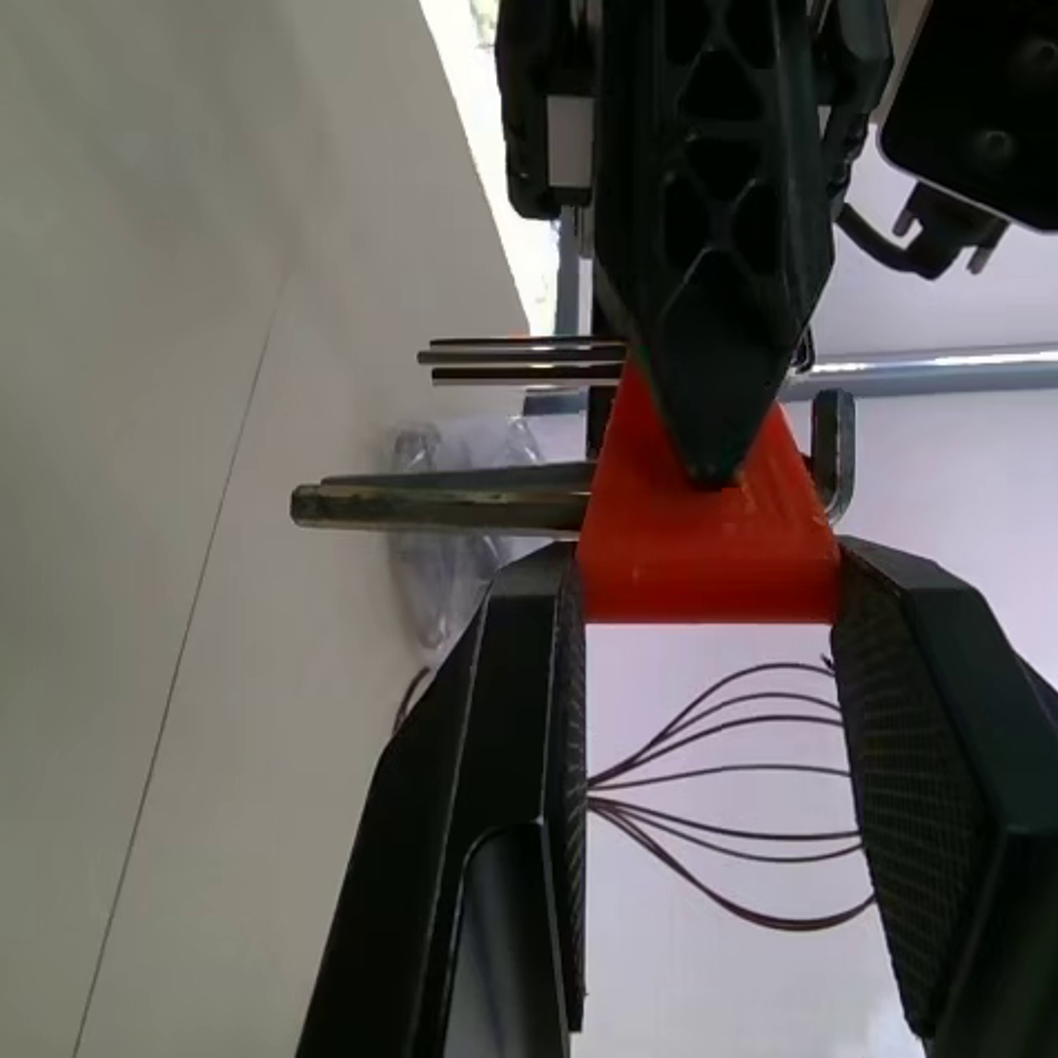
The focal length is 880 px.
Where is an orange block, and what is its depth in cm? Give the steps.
Pixel: (713, 529)
Edge pixels: (591, 492), (816, 492)
Size in the image = 816 - 591 = 225 px
True size ≈ 2.5 cm
Depth = focal length × true size / size in the image = 880 × 2.5 / 225 = 9.8 cm
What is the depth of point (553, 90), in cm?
12.5
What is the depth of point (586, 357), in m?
0.143
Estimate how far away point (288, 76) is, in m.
0.421
